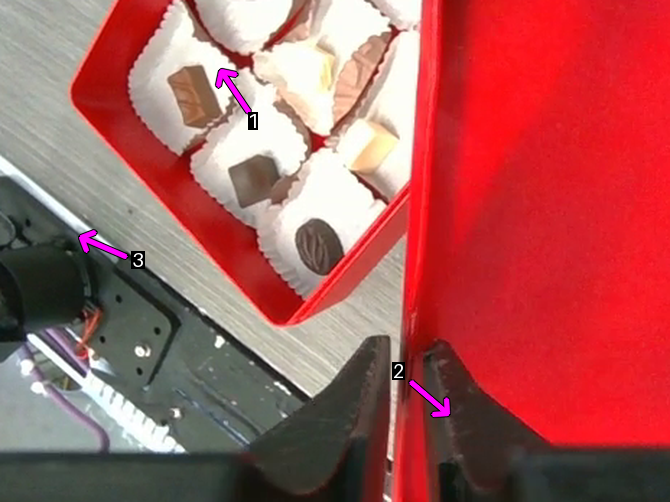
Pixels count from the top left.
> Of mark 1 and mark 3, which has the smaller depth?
mark 1
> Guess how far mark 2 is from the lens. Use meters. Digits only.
0.094
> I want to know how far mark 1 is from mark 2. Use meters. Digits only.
0.342
